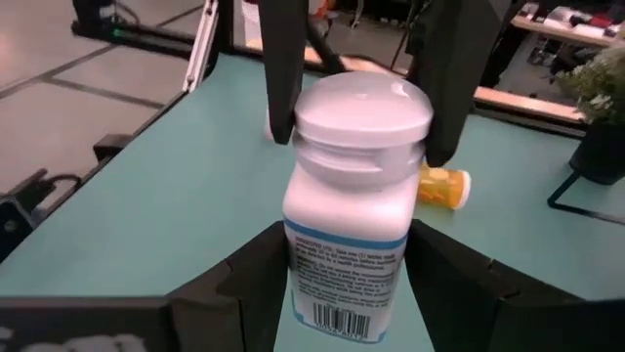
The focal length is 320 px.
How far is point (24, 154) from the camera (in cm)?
145.4
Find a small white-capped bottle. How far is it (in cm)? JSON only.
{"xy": [363, 111], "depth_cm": 8.4}
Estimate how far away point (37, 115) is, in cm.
166.3
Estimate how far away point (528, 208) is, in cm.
39.4
